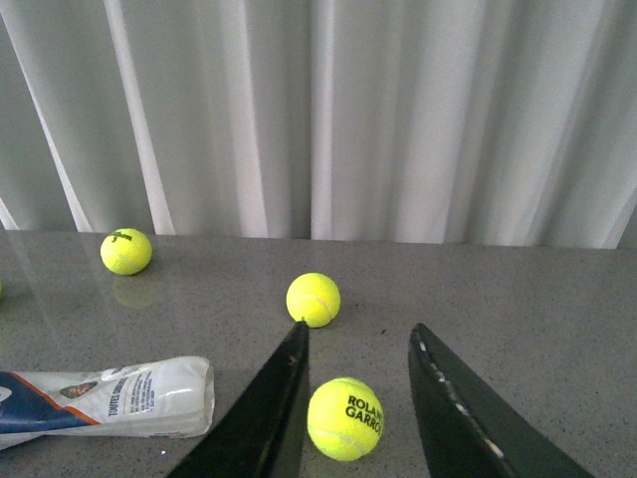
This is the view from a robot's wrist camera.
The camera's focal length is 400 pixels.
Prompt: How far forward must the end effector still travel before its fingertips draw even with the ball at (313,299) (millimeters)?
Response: 306 mm

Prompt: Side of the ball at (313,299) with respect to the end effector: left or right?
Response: left

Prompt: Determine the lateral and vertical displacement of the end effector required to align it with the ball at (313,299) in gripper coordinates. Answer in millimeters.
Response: 16 mm to the left / 228 mm down

